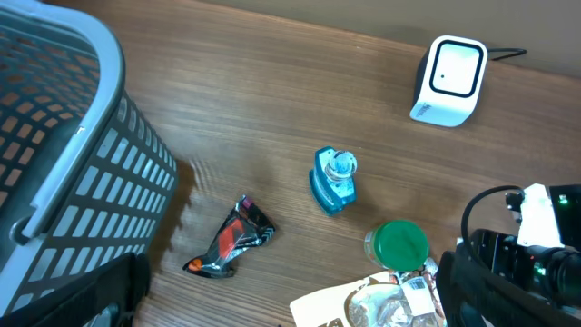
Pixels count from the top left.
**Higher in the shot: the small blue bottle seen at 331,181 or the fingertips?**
The small blue bottle seen at 331,181.

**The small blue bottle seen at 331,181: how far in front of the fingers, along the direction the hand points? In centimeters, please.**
22.7 centimeters.

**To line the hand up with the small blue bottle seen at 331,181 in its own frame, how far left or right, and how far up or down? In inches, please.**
Right by 1.9 inches; down by 3.8 inches.

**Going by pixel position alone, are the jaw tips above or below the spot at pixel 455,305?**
Above.

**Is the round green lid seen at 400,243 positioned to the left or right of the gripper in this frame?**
Right.

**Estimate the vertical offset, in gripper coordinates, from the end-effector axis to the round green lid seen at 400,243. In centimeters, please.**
Down by 19.0 centimeters.

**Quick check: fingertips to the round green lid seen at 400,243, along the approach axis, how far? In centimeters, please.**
22.8 centimeters.

